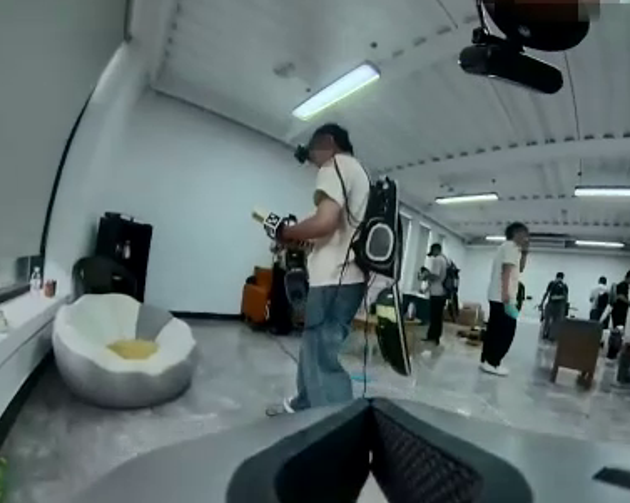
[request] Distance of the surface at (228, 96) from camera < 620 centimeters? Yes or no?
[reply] Yes.
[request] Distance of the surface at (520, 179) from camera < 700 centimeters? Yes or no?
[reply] Yes.
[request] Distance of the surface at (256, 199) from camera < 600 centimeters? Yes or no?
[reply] Yes.
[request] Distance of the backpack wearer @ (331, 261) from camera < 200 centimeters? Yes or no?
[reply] Yes.
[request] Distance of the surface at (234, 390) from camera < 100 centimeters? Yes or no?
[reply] No.
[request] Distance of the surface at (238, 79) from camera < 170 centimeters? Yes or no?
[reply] No.
